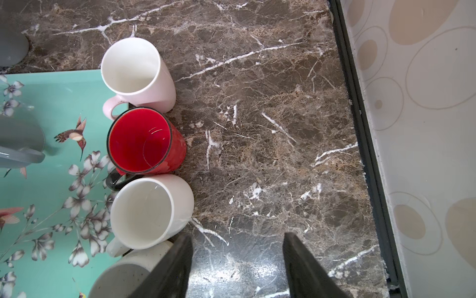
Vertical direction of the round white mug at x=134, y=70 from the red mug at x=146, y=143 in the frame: up
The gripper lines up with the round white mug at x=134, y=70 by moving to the left.
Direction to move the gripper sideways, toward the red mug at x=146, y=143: left.
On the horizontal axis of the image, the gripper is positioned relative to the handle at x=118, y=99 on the right.
